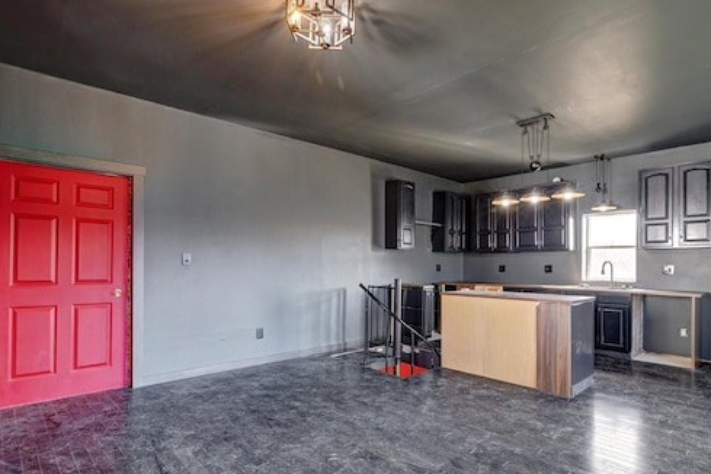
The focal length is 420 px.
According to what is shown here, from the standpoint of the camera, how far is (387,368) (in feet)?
16.1

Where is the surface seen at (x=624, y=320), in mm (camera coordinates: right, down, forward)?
(3556, 1103, 5177)

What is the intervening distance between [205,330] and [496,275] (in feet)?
16.9

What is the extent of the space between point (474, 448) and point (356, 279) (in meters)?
3.74

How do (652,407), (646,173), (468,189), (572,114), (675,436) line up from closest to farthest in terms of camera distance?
1. (675,436)
2. (652,407)
3. (572,114)
4. (646,173)
5. (468,189)

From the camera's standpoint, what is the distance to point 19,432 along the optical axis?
3237 millimetres

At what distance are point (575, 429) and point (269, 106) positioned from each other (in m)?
4.09

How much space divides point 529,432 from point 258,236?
3.69 metres

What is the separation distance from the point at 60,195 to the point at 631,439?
5.19 metres

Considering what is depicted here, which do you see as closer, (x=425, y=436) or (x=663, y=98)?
(x=425, y=436)

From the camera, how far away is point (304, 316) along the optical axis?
5596mm

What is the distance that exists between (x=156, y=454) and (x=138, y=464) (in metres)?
0.14

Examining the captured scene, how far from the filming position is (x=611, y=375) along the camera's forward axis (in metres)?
4.45

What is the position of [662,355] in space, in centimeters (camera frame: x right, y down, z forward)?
(419, 161, 528)

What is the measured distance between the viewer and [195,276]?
4738 mm

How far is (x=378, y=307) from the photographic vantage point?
21.3 feet

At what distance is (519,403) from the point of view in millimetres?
3595

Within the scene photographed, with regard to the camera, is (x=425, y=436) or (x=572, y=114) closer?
(x=425, y=436)

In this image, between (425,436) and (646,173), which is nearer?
(425,436)

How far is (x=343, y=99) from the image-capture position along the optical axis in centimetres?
423

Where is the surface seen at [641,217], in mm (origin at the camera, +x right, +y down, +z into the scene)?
(4036, -276, 5588)

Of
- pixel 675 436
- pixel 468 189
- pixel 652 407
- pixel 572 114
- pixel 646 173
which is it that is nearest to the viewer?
pixel 675 436

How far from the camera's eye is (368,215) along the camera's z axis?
21.3ft
